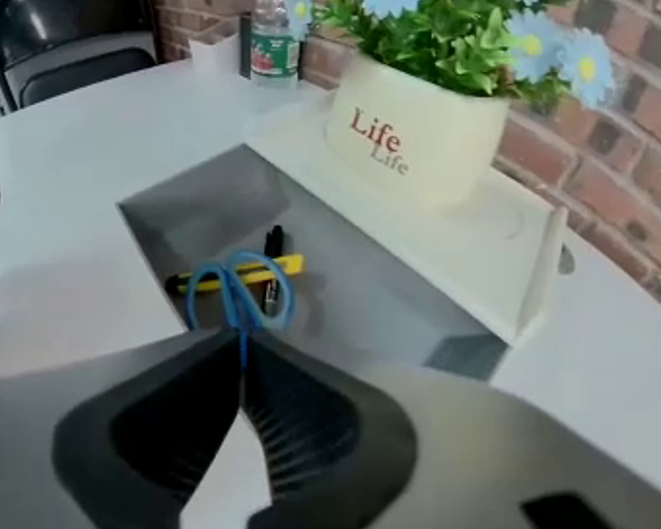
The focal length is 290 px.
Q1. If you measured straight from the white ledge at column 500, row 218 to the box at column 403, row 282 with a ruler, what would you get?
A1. 8.6 cm

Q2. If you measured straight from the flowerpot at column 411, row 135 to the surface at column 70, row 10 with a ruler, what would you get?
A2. 80.7 cm

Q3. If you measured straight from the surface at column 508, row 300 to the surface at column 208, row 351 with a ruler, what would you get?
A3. 16.2 cm

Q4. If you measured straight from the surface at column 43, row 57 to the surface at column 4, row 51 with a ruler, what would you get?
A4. 9.9 cm

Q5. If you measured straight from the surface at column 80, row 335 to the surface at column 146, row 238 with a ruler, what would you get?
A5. 9.2 cm

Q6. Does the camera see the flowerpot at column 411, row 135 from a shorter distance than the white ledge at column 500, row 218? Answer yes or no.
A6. yes

